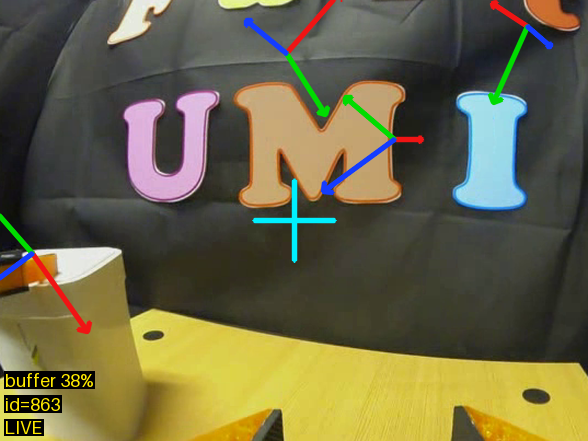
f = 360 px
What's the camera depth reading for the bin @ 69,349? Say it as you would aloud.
fourteen inches
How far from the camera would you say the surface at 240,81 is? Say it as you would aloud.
thirty-two inches
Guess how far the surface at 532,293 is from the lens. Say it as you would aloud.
twenty-seven inches
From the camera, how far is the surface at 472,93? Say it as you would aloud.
twenty-seven inches
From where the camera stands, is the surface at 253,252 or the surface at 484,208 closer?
the surface at 484,208
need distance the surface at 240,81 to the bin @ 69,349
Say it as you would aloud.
twenty-nine inches
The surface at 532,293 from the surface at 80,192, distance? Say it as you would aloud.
fifty inches
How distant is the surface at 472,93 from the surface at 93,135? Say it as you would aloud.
thirty-nine inches
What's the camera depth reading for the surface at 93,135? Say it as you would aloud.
thirty-six inches
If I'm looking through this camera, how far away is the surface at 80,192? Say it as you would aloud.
thirty-eight inches
